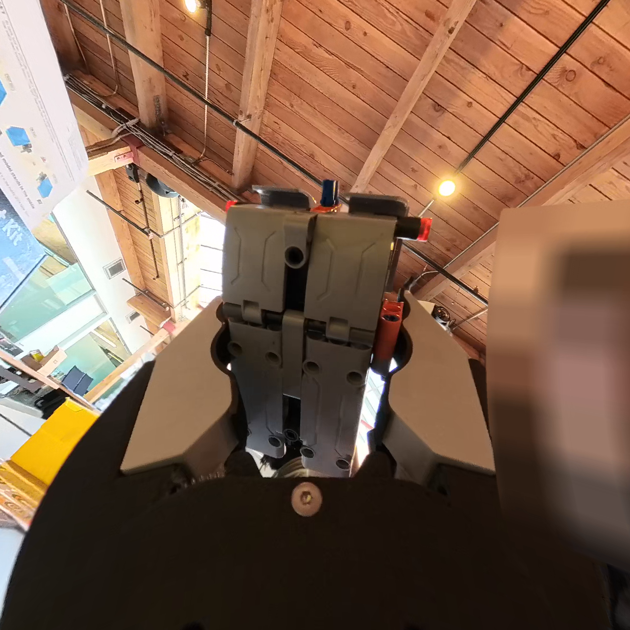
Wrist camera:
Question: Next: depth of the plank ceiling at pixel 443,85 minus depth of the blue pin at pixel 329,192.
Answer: 179.7 centimetres

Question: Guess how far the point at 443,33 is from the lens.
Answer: 155.3 centimetres

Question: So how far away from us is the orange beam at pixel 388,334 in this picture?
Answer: 9.3 centimetres

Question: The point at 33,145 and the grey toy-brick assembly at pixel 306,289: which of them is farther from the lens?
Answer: the point at 33,145

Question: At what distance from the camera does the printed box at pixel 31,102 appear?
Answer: 35.0 centimetres

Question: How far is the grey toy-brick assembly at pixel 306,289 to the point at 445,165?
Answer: 270.2 centimetres

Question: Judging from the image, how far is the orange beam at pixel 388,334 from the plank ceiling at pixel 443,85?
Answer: 260.8 centimetres

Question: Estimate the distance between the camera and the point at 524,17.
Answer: 155.2 centimetres

